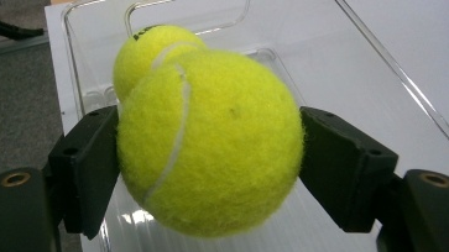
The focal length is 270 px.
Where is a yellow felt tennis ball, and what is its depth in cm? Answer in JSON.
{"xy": [210, 130], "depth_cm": 6.3}
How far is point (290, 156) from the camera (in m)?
0.071
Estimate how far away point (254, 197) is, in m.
0.068
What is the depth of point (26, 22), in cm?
115.8
